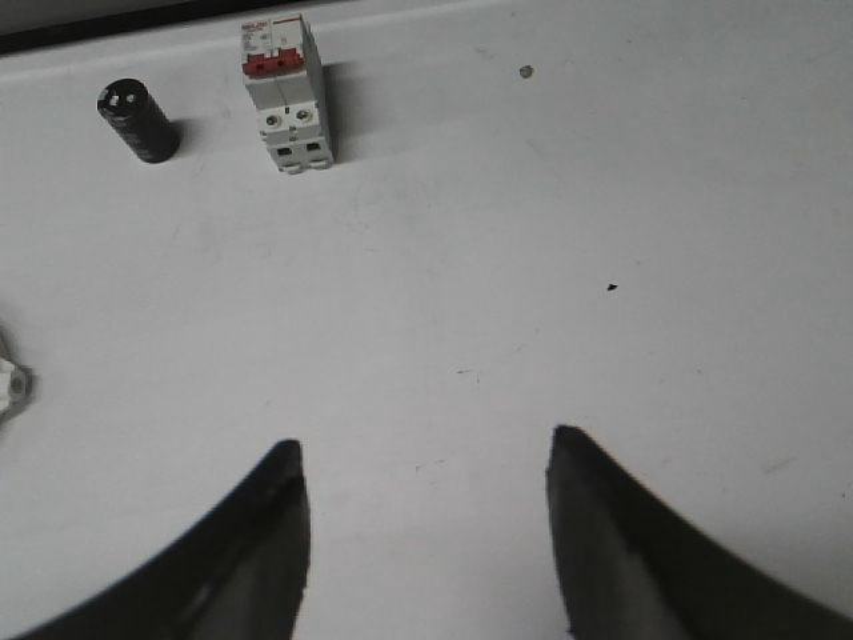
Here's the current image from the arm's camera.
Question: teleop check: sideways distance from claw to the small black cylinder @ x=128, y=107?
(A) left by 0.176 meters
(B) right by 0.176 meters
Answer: A

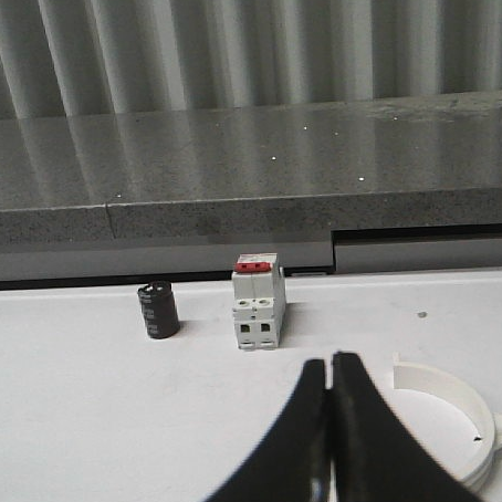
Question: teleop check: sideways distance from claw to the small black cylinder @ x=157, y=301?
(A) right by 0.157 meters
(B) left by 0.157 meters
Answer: B

